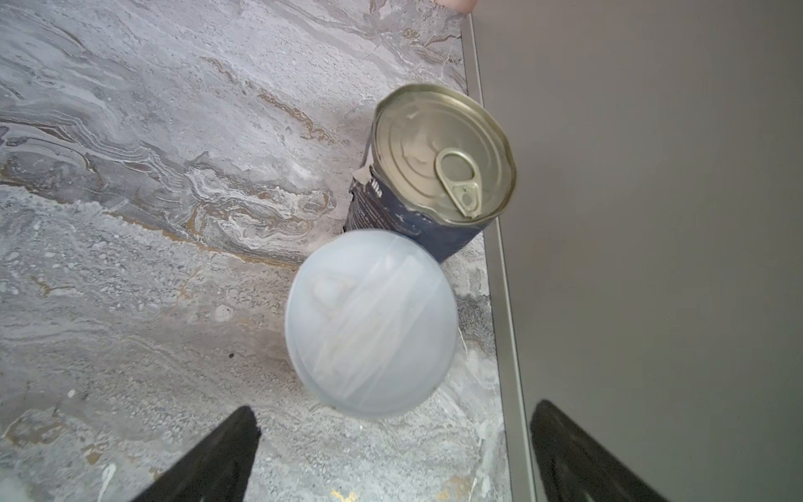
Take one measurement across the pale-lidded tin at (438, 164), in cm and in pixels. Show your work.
Physical size ~ 7.7 cm
Opposite edges: (413, 240), (462, 93)
Size in pixels = sqrt((462 - 413)**2 + (240 - 93)**2) = 155 px
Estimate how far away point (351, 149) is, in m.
0.247
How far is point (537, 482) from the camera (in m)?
0.179
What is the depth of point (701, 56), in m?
0.120
